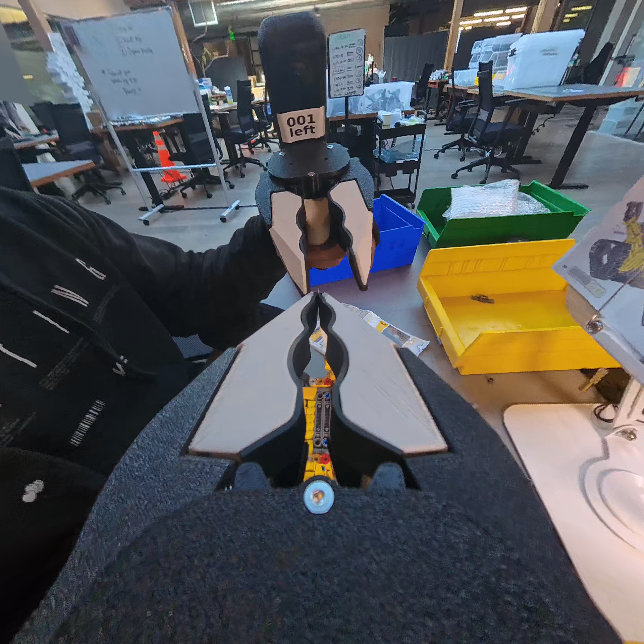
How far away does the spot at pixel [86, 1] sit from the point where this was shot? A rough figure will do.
15 ft

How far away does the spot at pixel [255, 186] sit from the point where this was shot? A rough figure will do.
12 ft

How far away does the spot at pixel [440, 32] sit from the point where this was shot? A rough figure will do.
16 ft

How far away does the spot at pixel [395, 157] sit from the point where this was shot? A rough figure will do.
8 ft

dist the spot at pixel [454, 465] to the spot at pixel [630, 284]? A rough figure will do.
1 ft

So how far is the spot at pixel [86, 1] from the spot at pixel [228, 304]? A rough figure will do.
25 ft

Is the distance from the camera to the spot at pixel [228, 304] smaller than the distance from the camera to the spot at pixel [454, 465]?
no

